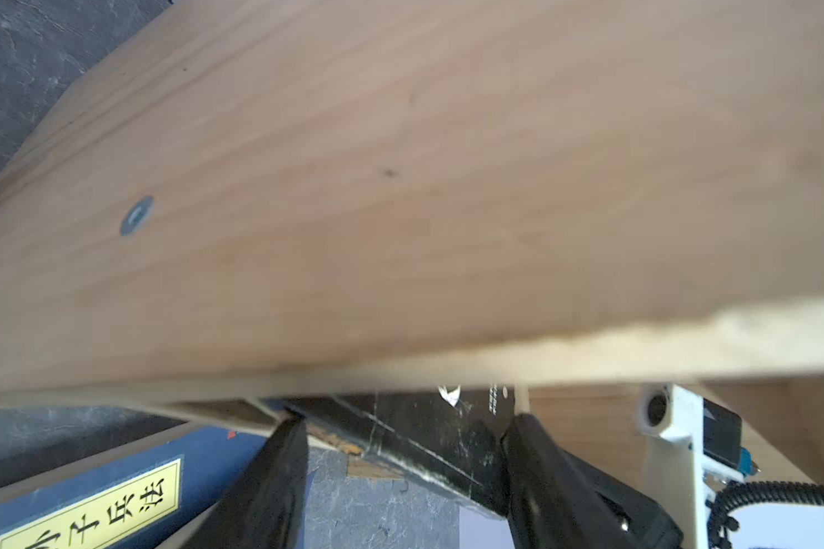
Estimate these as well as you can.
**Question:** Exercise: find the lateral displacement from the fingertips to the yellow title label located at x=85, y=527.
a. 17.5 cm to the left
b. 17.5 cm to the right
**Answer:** a.

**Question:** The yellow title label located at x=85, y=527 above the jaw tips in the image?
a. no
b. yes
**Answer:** a.

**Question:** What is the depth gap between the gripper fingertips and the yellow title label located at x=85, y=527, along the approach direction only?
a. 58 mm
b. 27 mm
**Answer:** a.

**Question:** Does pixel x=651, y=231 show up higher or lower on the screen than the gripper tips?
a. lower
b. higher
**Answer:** b.

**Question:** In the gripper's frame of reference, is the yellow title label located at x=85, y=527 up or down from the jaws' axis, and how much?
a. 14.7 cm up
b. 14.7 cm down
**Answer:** b.

